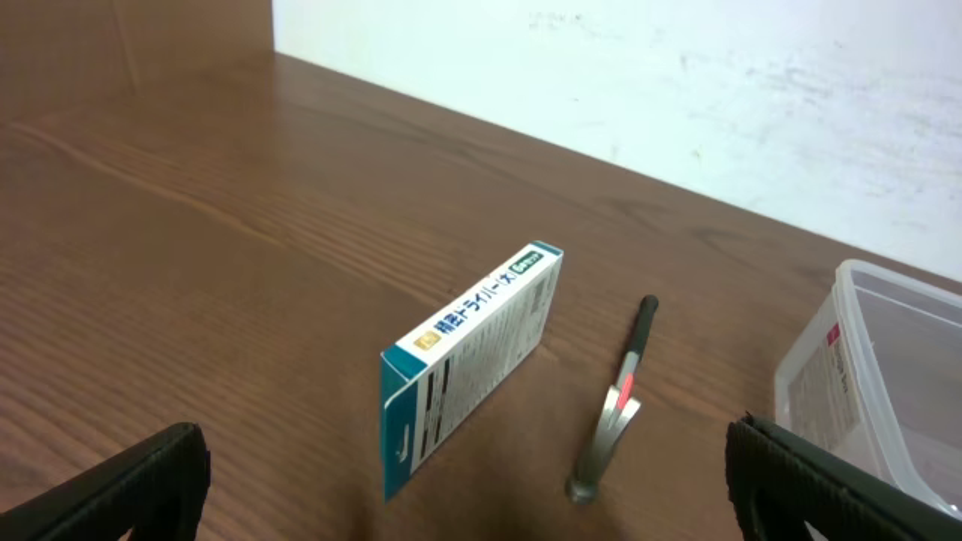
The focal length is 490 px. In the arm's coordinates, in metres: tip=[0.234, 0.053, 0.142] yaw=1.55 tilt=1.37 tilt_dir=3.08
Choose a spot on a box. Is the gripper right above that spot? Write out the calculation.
Box: at (445, 365)
Going straight down, the gripper lands: below the picture
Offset right in the picture ~ 0.000 m
Offset up in the picture ~ 0.094 m
Picture right, in the arm's axes = (cos(yaw), sin(yaw)) = (cos(1.55), sin(1.55)) = (0.021, 1.000)
Picture up, in the arm's axes = (-sin(yaw), cos(yaw)) = (-1.000, 0.021)
Move = offset right * picture right + offset up * picture up = 0.000 * (0.021, 1.000) + 0.094 * (-1.000, 0.021) = (-0.094, 0.002) m
New position = tip + move = (0.234, 0.053) + (-0.094, 0.002) = (0.140, 0.055) m
Length of the move = sqrt((-0.094)**2 + 0.002**2) = 0.094 m
Lined up (within 0.02 m)? 0.094 >= 0.02, so no
